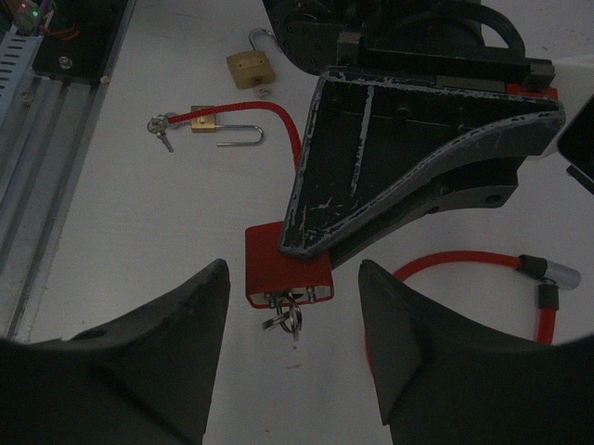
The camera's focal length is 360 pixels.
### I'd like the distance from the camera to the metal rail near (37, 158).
about 14.5 inches

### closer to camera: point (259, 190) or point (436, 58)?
point (436, 58)

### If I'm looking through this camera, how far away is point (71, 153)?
about 14.7 inches

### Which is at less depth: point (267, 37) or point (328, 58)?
point (328, 58)

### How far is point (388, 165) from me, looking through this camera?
about 5.8 inches

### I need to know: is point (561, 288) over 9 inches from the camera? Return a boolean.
true

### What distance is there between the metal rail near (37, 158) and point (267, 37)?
about 11.8 inches

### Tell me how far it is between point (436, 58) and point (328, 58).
about 4.2 inches

